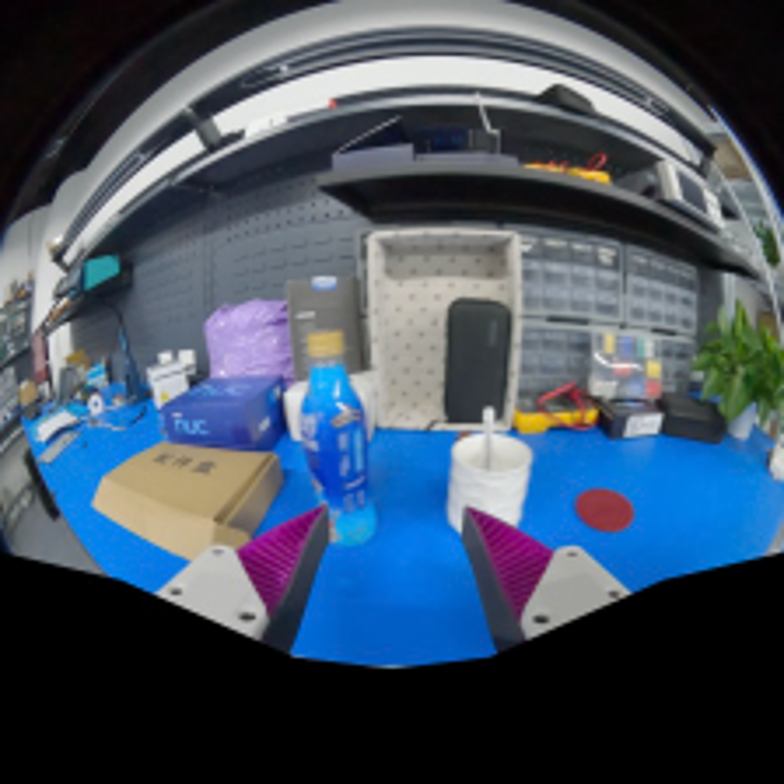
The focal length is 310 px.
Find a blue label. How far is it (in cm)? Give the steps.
Position in the image: (337, 453)
Edges: (306, 449), (365, 449)
Apparent size = 365 - 306 = 59 px
True size ≈ 5.2 cm
Depth = focal length · true size / apparent size = 310 · 5.2 / 59 = 27.3 cm
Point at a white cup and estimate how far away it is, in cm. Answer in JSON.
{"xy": [491, 477], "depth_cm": 25.9}
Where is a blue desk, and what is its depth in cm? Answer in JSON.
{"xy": [404, 589], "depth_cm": 23.6}
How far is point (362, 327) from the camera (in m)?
0.59
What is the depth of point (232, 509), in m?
0.28
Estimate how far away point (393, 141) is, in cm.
45.5
